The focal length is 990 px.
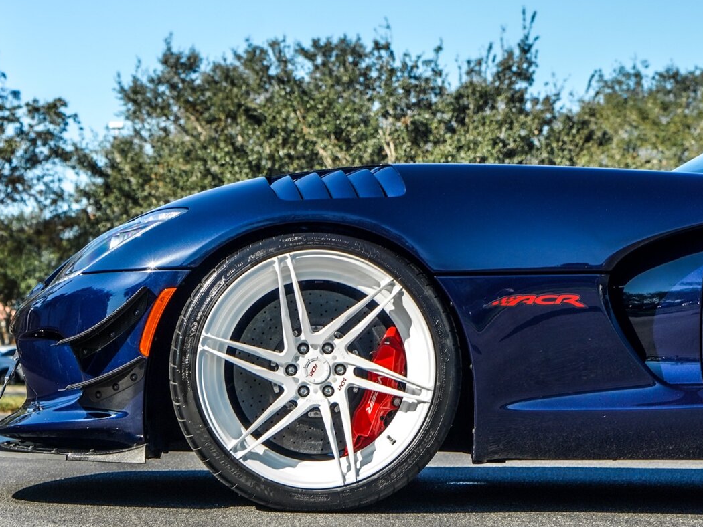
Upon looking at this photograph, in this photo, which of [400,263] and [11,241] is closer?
[400,263]

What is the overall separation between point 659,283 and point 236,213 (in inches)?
50.2

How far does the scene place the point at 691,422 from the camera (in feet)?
9.39

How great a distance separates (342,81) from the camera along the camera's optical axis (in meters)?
27.7

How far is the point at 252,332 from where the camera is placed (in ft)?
9.73

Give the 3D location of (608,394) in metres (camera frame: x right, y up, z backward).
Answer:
(0.75, -0.38, -2.88)

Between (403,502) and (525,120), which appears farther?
(525,120)

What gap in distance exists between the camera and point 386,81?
23219 mm

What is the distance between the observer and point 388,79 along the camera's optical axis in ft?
76.6

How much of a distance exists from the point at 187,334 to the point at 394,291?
0.62 meters

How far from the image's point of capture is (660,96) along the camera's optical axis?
4298cm

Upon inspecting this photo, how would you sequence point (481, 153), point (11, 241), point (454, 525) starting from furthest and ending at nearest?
1. point (11, 241)
2. point (481, 153)
3. point (454, 525)

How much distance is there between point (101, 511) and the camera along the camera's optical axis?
9.61 ft

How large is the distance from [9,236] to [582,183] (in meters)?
24.8

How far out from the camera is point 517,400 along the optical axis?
9.38 feet

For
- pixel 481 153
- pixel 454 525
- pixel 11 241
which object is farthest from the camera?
pixel 11 241

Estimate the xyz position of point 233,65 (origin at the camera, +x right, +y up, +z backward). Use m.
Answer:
(-4.34, 7.26, -36.29)

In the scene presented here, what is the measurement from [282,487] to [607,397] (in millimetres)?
974

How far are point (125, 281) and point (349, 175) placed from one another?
0.75 metres

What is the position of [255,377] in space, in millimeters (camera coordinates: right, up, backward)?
(-289, -344, -2978)

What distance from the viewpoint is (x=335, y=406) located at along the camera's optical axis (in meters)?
2.88

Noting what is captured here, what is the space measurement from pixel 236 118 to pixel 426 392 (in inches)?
925

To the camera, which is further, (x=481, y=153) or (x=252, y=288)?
(x=481, y=153)
